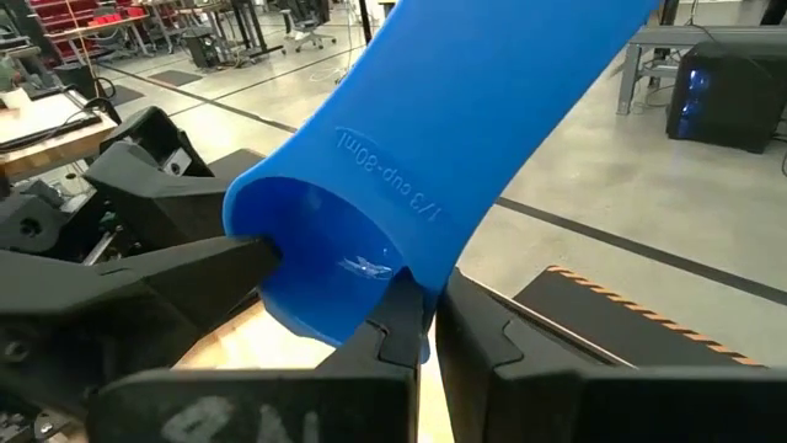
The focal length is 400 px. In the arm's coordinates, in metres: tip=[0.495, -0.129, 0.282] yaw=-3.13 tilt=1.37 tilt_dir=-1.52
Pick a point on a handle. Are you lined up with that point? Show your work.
Handle: at (492, 137)
Where the gripper would land, going straight down: (429, 288)
Error right in the picture ≈ 0.021 m
Error up in the picture ≈ 0.005 m
Picture right, in the arm's axes = (cos(yaw), sin(yaw)) = (cos(-3.13), sin(-3.13)) = (-1.000, -0.012)
Picture up, in the arm's axes = (-sin(yaw), cos(yaw)) = (0.012, -1.000)
Move = error right · picture right + error up · picture up = 0.021 · (-1.000, -0.012) + 0.005 · (0.012, -1.000) = (-0.021, -0.005) m
Goal = tip + move = (0.495, -0.129) + (-0.021, -0.005) = (0.474, -0.134) m
Length of the move = √((-0.021)² + (-0.005)²) = 0.022 m
Lined up (within 0.02 m)? 0.022 ≥ 0.02, so no
